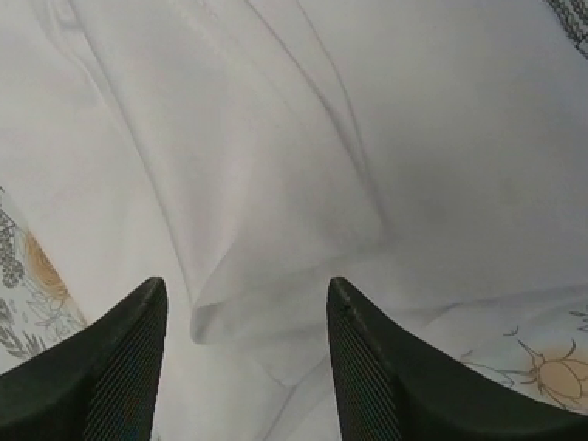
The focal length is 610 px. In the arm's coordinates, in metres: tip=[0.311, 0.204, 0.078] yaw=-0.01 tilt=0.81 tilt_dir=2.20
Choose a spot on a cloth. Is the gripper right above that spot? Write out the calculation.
Cloth: at (265, 113)
Going straight down, the gripper lands at: (354, 228)
Gap right in the image ≈ -0.033 m
Gap up in the image ≈ 0.037 m
Image right, in the arm's axes = (cos(yaw), sin(yaw)) = (cos(-0.01), sin(-0.01)) = (1.000, -0.010)
Image up, in the arm's axes = (-sin(yaw), cos(yaw)) = (0.010, 1.000)
Move = gap right × image right + gap up × image up = -0.033 × (1.000, -0.010) + 0.037 × (0.010, 1.000) = (-0.033, 0.037) m
Goal = tip + move = (0.311, 0.204) + (-0.033, 0.037) = (0.278, 0.241) m
Distance to move = √((-0.033)² + 0.037²) = 0.050 m
Lined up (within 0.02 m)? 0.050 ≥ 0.02, so no
